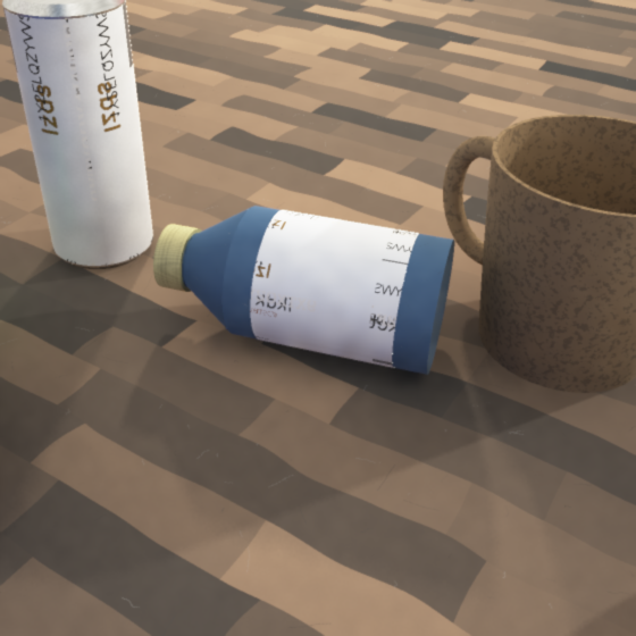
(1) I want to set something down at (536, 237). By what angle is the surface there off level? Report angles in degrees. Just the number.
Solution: 86
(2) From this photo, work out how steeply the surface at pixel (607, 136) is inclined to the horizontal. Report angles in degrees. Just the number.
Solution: 86
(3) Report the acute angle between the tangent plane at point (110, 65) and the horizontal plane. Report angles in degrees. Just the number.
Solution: 90
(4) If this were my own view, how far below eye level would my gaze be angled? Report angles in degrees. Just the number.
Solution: 37
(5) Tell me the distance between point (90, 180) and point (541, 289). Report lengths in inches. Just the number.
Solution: 8
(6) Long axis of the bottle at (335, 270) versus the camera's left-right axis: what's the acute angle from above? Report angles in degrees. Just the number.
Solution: 16
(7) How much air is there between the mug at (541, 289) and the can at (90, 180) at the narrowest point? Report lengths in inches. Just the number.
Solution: 6
